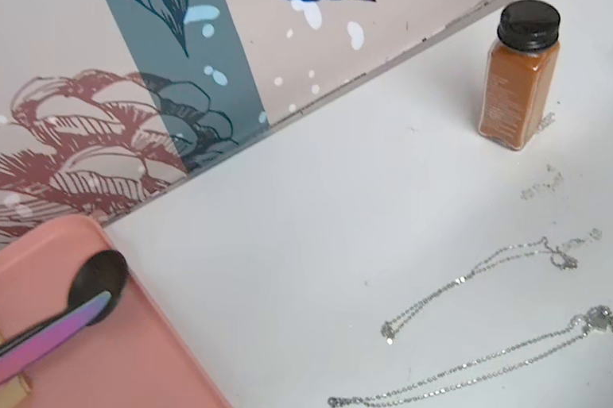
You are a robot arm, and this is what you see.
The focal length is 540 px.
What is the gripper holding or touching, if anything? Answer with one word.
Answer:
Nothing
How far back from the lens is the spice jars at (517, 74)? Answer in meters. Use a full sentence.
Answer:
The distance between the camera and the spice jars at (517, 74) comes out to 0.395 m.
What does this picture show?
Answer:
It shows a white surface with silver chains and a black-lidded jar of orange-brown powder, next to a pink tray holding a few items.
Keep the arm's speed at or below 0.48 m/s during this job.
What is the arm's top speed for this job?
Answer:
The arm's top speed is 0.48 m/s.
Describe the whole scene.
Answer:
A white surface holds a small glass jar of orange-brown powder with a black lid, along with silver chains that look like necklaces. At the lower left is a pink tray with a black spoon-like item and a shiny purple and teal item over it. Behind the surface is a panel decorated with a reddish-brown plant-like drawing, a teal stripe and pale spots.
